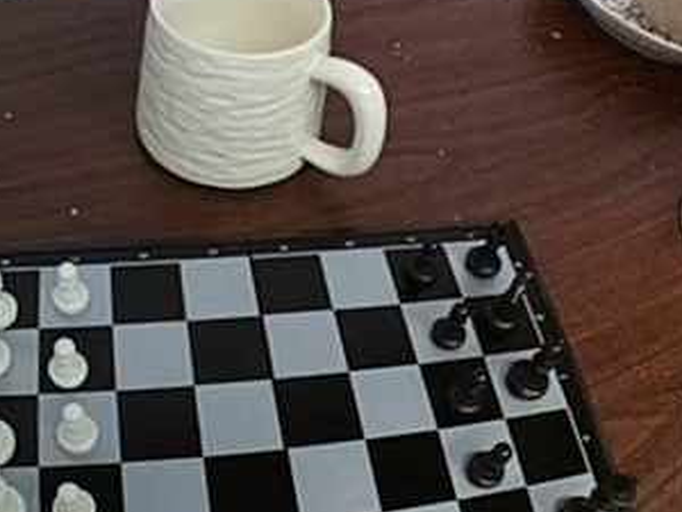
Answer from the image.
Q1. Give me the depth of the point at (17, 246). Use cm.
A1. 34.5

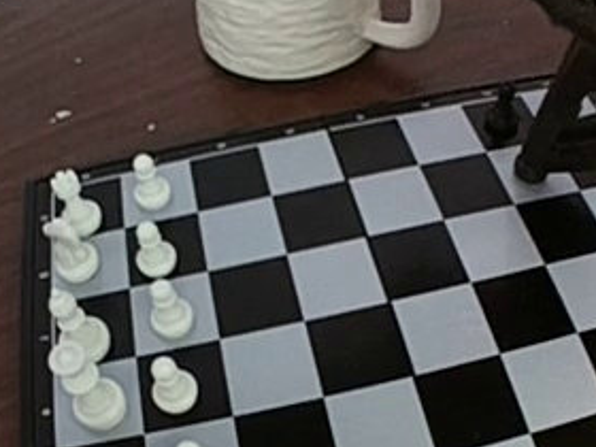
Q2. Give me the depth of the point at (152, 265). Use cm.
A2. 27.5

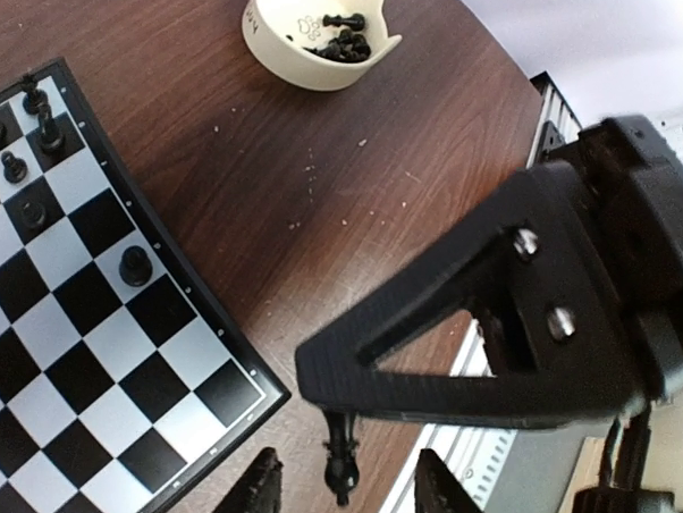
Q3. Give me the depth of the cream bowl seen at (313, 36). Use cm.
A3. 30.2

